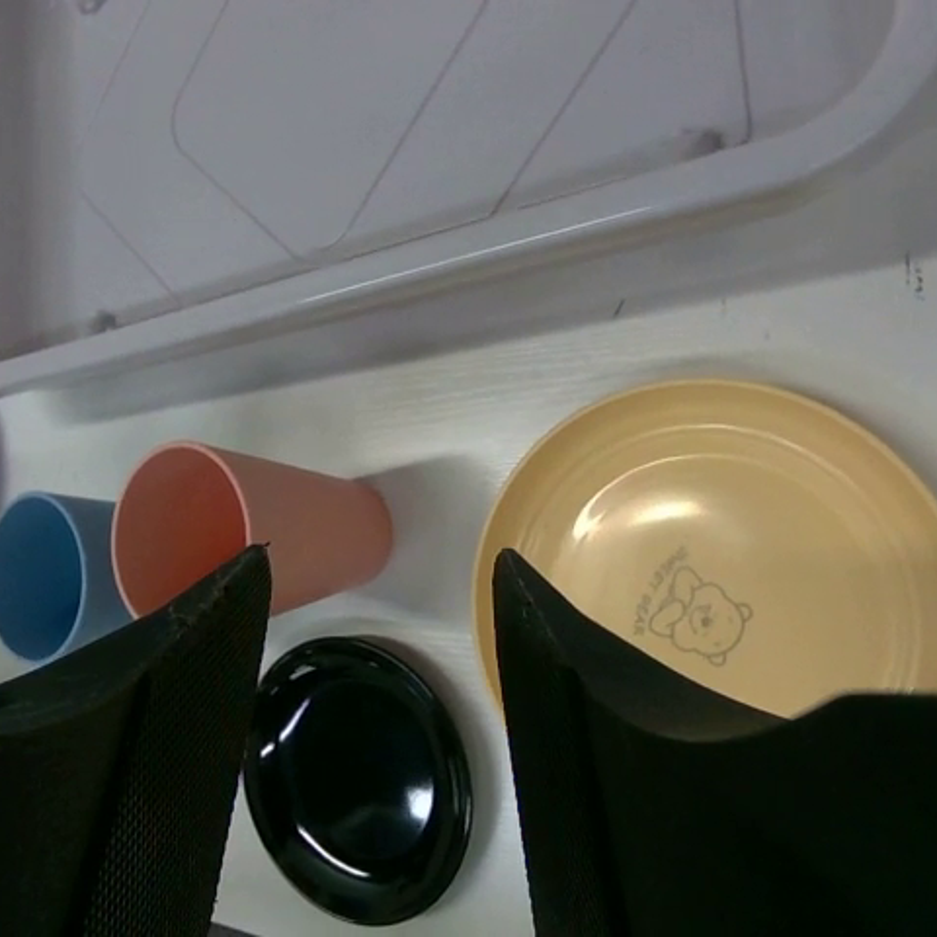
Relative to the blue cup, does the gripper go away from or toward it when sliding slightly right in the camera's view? Away from
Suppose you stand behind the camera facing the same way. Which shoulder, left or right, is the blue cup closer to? Left
